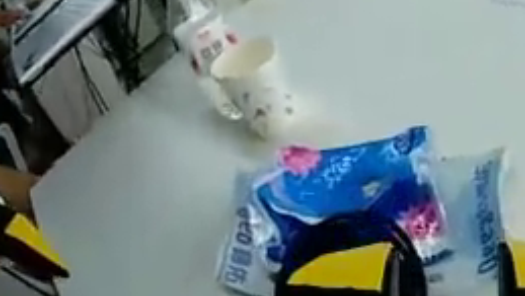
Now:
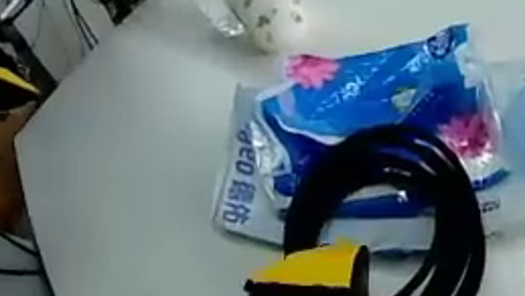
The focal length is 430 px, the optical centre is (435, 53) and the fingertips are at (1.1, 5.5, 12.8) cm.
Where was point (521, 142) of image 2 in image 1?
[464, 228]
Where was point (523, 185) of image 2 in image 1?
[463, 262]
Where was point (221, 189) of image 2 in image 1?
[224, 254]
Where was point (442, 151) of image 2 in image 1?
[399, 234]
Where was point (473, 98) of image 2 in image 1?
[424, 192]
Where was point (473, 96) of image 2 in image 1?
[424, 191]
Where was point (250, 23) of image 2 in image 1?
[248, 114]
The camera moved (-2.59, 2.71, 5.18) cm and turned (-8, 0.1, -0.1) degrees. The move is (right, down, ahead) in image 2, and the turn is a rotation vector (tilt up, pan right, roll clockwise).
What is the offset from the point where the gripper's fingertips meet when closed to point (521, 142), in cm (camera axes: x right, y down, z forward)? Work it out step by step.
Same point in image 1: (464, 228)
Lens distortion: large, but it has little effect on this depth
Without the rotation = (464, 228) rotated by (8, -0.1, 0.1) degrees = (462, 161)
Shift in x = 462 - 521 = -59 px
Pixels from centre = 462 - 435 = 27 px
Depth = (focal length * move right - pixels from centre * move ahead) / shift = (430 * (-2.59) - 27 * 5.18) / (-59) = (-1113.7 - 139.86) / (-59) = -1253.56 / (-59) = 21.2 cm
Right of the camera ~ 4.4 cm
Down from the camera ~ 4.6 cm
From the fingertips = (right, down, depth) - fingertips = (4.4, 4.6, 21.2) - (1.1, 5.5, 12.8) = (3.3, -0.9, 8.4) cm
Between the fingers? no
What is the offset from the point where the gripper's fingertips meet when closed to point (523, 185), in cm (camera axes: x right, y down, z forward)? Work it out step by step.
Same point in image 1: (463, 262)
Lens distortion: large, but it has little effect on this depth
Without the rotation = (463, 262) rotated by (8, -0.1, 0.1) degrees = (460, 192)
Shift in x = 460 - 523 = -63 px
Pixels from centre = 460 - 435 = 25 px
Depth = (focal length * move right - pixels from centre * move ahead) / shift = (430 * (-2.59) - 25 * 5.18) / (-63) = (-1113.7 - 129.5) / (-63) = -1243.2 / (-63) = 19.7 cm
Right of the camera ~ 4.3 cm
Down from the camera ~ 6.4 cm
From the fingertips = (right, down, depth) - fingertips = (4.3, 6.4, 19.7) - (1.1, 5.5, 12.8) = (3.2, 0.9, 6.9) cm
Between the fingers? no
